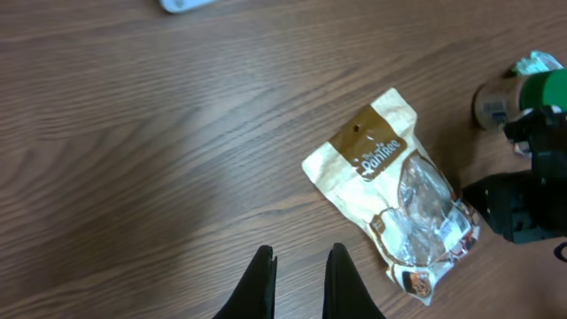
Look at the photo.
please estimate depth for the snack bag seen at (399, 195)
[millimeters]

344 millimeters

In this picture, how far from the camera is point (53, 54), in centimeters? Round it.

25 centimeters

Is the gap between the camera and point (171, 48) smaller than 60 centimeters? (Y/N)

Y

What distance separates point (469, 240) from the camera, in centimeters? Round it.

37 centimeters

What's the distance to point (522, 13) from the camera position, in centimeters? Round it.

41 centimeters

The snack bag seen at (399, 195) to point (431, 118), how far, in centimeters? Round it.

11 centimeters

